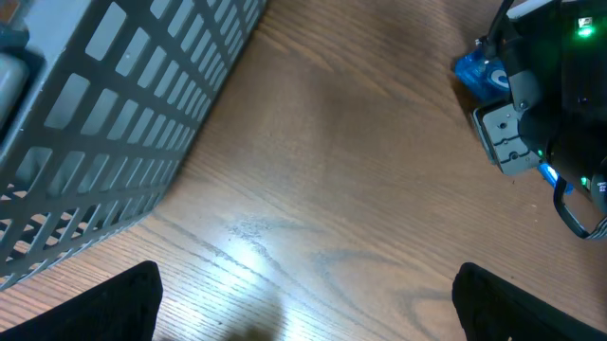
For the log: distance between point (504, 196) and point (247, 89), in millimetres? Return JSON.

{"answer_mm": 339}

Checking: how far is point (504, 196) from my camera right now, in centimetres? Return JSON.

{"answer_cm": 37.5}

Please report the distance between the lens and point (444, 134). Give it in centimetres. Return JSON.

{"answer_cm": 37.5}

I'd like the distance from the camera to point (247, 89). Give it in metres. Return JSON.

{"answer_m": 0.368}

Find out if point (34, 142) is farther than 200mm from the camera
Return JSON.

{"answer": false}

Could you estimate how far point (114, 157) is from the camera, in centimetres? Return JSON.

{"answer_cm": 19.8}

